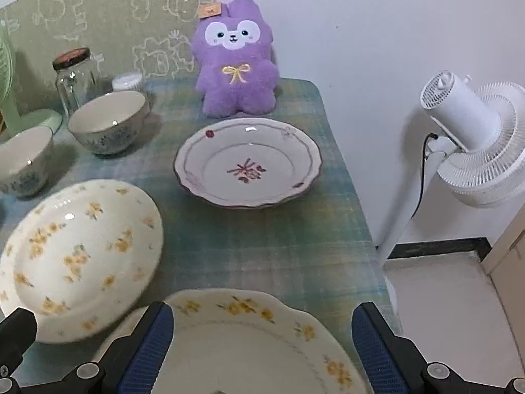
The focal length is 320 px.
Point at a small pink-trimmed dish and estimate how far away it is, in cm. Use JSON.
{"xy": [242, 162], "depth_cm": 41.0}
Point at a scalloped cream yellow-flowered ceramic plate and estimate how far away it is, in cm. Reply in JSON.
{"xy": [83, 254], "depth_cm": 31.2}
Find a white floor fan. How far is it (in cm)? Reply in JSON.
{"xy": [492, 150], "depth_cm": 46.6}
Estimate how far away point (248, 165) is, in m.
0.404
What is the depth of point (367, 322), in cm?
9.8
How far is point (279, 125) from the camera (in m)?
0.423
